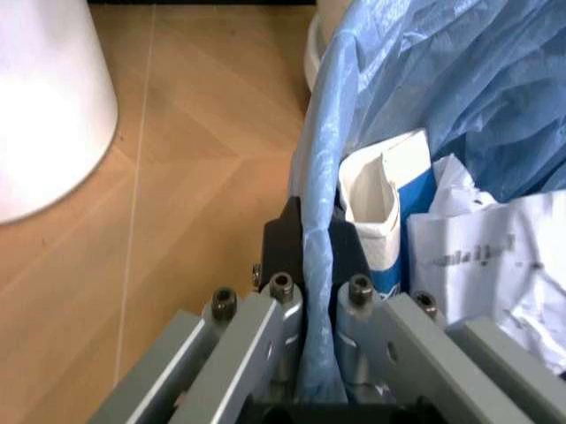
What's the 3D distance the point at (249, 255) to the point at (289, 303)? It comes to 16 inches.
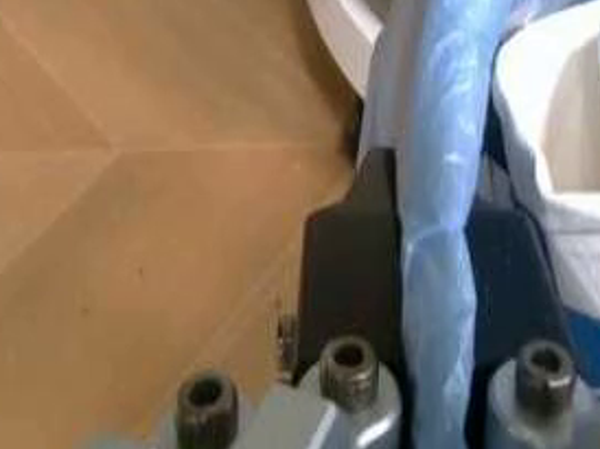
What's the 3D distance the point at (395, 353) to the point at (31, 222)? It comes to 19 inches.
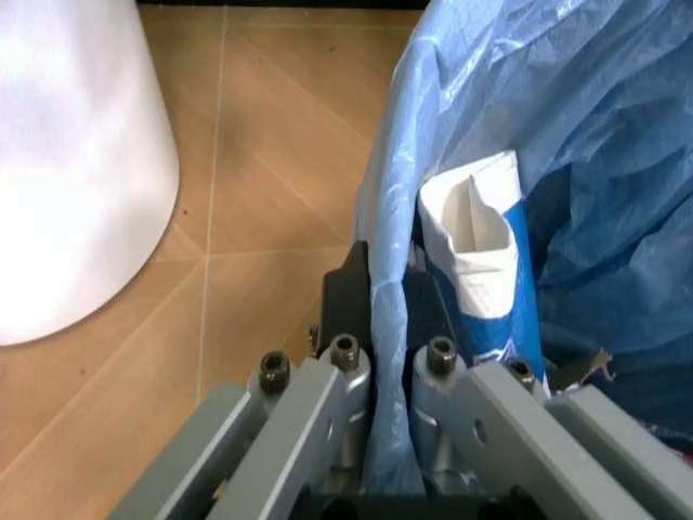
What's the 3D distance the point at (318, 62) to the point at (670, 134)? It comes to 23 inches.
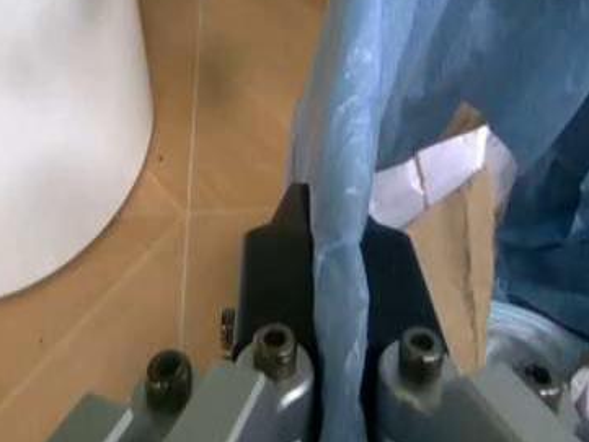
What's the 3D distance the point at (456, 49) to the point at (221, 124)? It comes to 18 inches.
